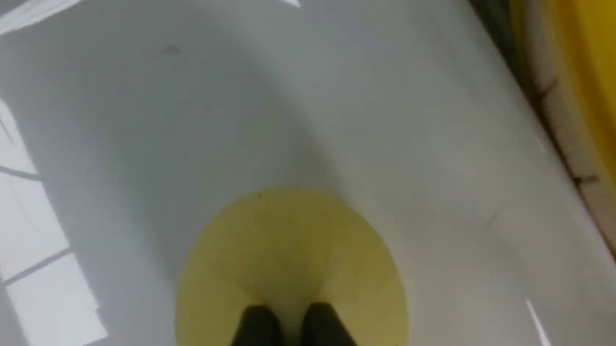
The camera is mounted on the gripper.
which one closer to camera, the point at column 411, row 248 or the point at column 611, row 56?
The point at column 611, row 56 is closer to the camera.

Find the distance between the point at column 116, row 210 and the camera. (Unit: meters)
Maybe 0.18 meters.

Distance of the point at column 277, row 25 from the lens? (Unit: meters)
I'd estimate 0.17 meters.

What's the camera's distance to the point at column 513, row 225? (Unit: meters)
Roughly 0.14 meters.

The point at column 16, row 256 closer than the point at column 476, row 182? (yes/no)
No.

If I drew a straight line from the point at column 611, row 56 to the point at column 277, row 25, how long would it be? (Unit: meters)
It's about 0.08 meters.

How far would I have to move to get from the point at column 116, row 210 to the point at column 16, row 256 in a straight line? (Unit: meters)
About 0.03 meters.

